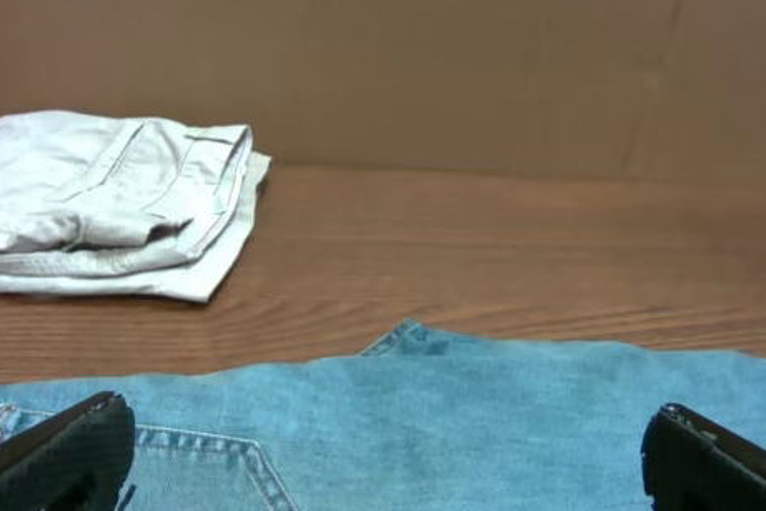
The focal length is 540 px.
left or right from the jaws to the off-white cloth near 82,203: Left.
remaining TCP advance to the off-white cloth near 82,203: 31.4 cm.
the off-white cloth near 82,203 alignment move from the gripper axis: 24.1 cm to the left and 9.1 cm down.
